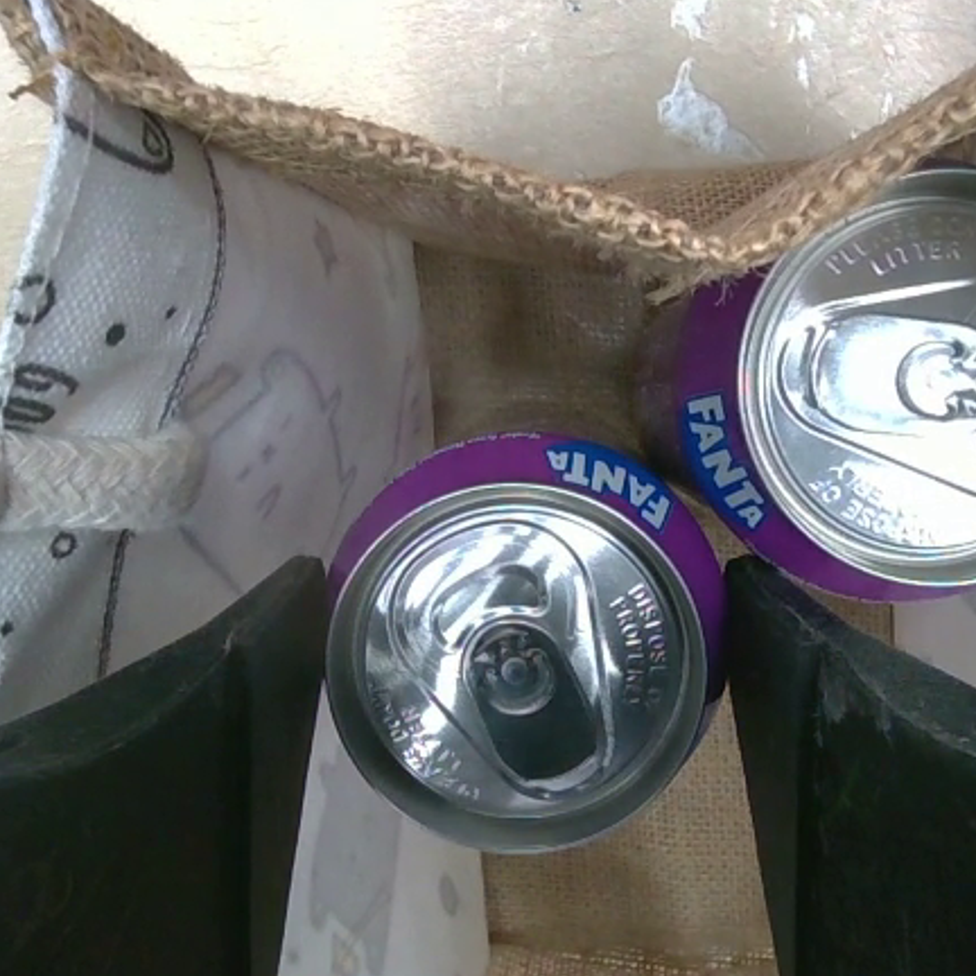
Prompt: Does the purple Fanta can located at x=527, y=681 measure less than 3 centimeters from side to side?
Response: no

Prompt: Tell me the distance from the viewpoint to the purple Fanta can located at x=527, y=681. (in cm) Number only.
Response: 12.3

Prompt: distance from the canvas bag located at x=523, y=360 to the purple Fanta can located at x=527, y=681? (in cm) Number only.
Response: 12.4

